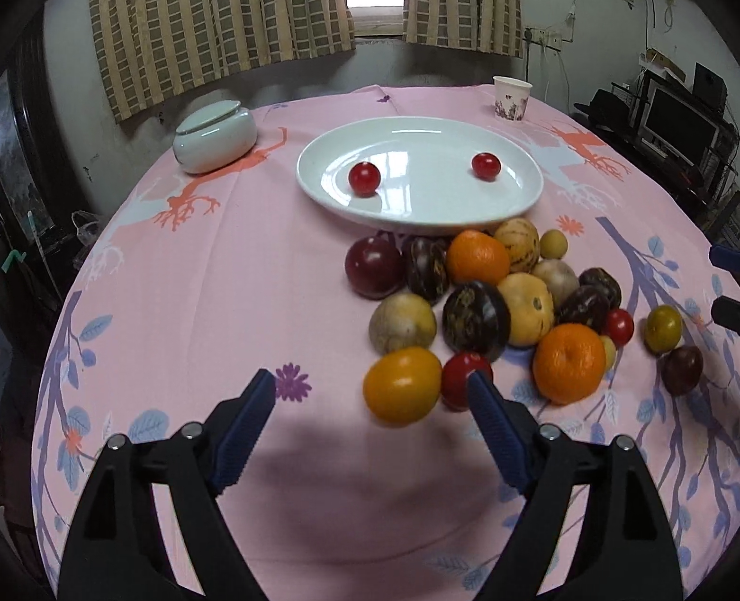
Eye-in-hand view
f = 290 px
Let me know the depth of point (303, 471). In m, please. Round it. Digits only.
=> 0.13
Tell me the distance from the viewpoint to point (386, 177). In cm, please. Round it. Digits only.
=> 29
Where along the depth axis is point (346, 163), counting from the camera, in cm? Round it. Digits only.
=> 31
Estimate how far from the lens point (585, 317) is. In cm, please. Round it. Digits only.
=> 15
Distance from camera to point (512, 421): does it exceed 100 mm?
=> No.
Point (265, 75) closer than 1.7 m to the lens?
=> Yes.
